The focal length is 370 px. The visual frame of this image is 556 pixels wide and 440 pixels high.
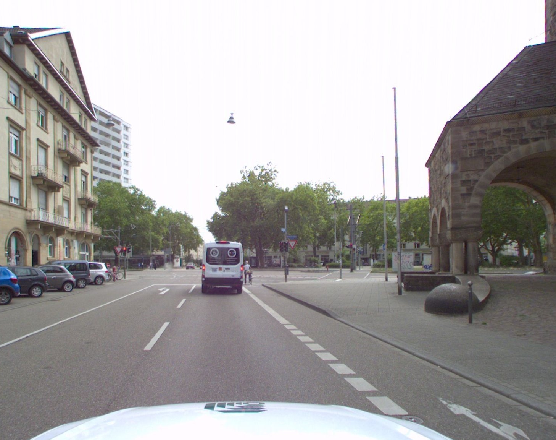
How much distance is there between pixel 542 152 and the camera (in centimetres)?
1563

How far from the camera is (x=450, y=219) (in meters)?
16.3

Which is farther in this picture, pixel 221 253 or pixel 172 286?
pixel 172 286

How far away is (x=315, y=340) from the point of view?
23.3ft

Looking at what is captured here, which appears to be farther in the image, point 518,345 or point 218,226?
point 218,226

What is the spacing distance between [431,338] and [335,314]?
3.64 meters

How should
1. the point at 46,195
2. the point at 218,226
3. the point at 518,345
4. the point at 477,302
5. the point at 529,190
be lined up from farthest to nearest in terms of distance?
the point at 218,226 > the point at 46,195 > the point at 529,190 > the point at 477,302 > the point at 518,345

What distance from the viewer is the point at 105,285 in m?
24.8

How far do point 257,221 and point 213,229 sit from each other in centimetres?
904

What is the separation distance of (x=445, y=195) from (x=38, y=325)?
1649 cm

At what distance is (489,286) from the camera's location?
41.1 ft

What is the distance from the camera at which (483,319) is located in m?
9.00

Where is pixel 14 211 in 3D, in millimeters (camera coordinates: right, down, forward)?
(-19040, -670, 24532)

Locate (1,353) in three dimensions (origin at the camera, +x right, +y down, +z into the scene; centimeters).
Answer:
(-482, 227, 563)

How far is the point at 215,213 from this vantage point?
76434 mm

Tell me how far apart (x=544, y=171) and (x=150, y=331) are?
61.8ft

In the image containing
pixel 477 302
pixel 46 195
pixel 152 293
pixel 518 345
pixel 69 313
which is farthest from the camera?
pixel 46 195

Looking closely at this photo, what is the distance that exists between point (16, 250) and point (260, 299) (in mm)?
22318

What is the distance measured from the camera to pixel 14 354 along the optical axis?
562 centimetres

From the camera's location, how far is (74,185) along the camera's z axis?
119ft

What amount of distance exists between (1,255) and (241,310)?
20572 millimetres

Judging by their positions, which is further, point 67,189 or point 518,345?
point 67,189

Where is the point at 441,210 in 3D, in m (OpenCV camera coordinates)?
(7.47, -0.33, 18.83)
